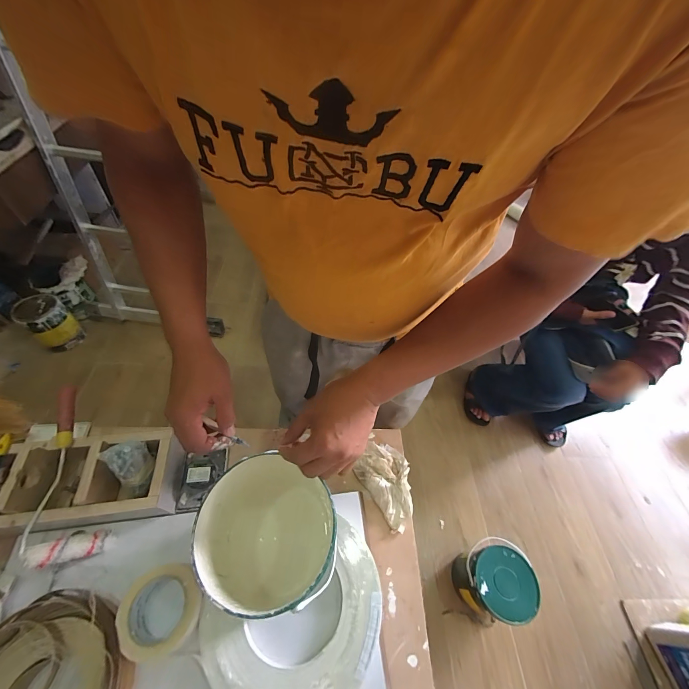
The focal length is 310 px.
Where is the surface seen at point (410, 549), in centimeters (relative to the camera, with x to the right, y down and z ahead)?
(12.5, 38.7, 57.7)

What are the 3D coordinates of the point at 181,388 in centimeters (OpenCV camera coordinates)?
(-19.9, 5.3, 37.4)

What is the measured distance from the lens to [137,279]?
5.866ft

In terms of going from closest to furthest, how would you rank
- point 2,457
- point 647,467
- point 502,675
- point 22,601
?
point 22,601, point 2,457, point 502,675, point 647,467

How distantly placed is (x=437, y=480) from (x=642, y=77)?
124.2cm

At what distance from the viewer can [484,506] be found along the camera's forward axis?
113.5 centimetres

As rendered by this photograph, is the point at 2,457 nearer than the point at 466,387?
Yes

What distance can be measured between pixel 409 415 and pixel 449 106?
689 millimetres

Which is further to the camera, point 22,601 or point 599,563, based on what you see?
point 599,563

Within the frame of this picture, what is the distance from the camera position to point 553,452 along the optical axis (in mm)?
1286

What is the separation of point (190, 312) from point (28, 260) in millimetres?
1625

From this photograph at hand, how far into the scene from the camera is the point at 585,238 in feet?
0.76

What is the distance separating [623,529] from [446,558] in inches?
27.37

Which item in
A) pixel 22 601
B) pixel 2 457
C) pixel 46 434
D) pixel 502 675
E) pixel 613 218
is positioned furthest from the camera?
pixel 502 675

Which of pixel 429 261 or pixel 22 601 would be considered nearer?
pixel 429 261

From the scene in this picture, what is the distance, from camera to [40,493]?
1.747 feet

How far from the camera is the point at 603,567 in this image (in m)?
1.05

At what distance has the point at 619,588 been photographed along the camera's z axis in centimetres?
101.5

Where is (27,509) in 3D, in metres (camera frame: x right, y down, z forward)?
(-0.527, 0.275, 0.508)

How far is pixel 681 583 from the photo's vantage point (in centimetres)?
103.0

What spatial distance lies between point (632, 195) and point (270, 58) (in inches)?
9.46

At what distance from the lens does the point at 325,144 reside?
0.682ft

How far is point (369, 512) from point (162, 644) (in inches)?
14.47
